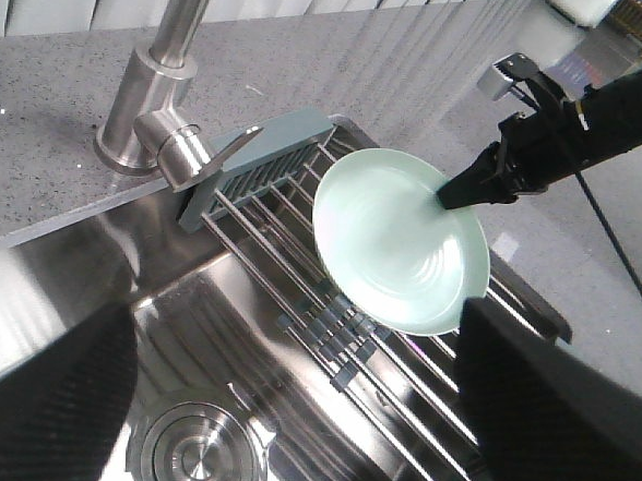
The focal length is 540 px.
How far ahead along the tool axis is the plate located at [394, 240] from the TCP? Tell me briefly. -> 13.2 inches.
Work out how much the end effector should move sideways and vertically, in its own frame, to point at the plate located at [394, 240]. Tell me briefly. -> You'd move 3.6 inches right and 5.6 inches down.
